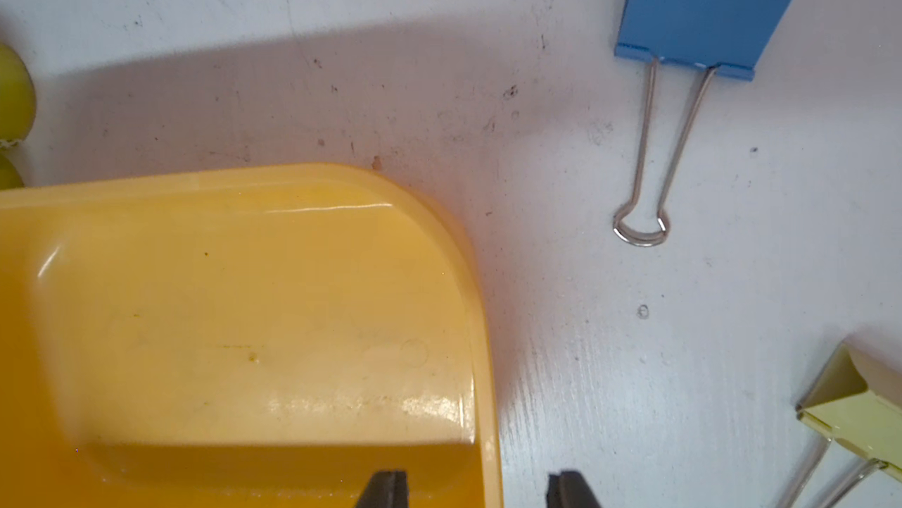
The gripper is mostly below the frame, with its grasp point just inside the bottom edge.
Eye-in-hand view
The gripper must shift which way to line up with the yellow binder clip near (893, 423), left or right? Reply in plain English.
Right, no doubt.

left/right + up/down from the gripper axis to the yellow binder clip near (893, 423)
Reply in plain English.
Move 148mm right and 50mm down.

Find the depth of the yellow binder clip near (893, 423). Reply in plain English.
Estimated at 175mm.

